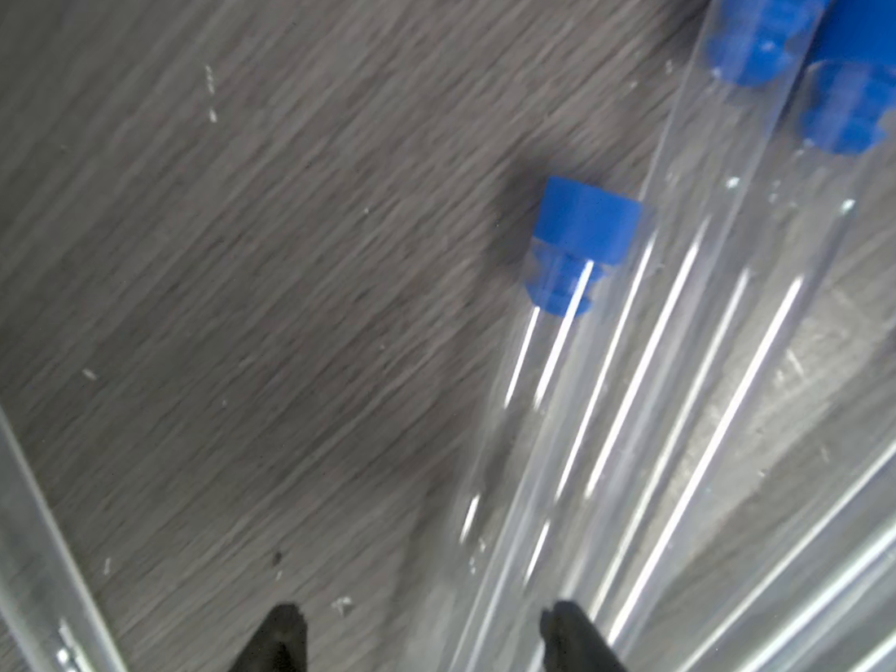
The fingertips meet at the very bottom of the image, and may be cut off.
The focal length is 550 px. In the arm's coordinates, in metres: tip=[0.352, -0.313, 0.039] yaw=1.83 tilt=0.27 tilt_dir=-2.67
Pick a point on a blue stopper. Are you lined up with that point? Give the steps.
Blue stopper: pixel (587, 224)
Spot straight below the gripper: (411, 562)
Gap right in the picture ≈ 0.029 m
Gap up in the picture ≈ 0.067 m
Picture right, in the arm's axes = (cos(yaw), sin(yaw)) = (cos(1.83), sin(1.83)) = (-0.256, 0.967)
Picture up, in the arm's axes = (-sin(yaw), cos(yaw)) = (-0.967, -0.256)
Move = gap right * picture right + gap up * picture up = 0.029 * (-0.256, 0.967) + 0.067 * (-0.967, -0.256) = (-0.072, 0.011) m
Target = tip + move = (0.352, -0.313) + (-0.072, 0.011) = (0.280, -0.302) m
Distance to move = sqrt((-0.072)^2 + 0.011^2) = 0.073 m
Lined up (within 0.02 m)? 0.073 >= 0.02, so no
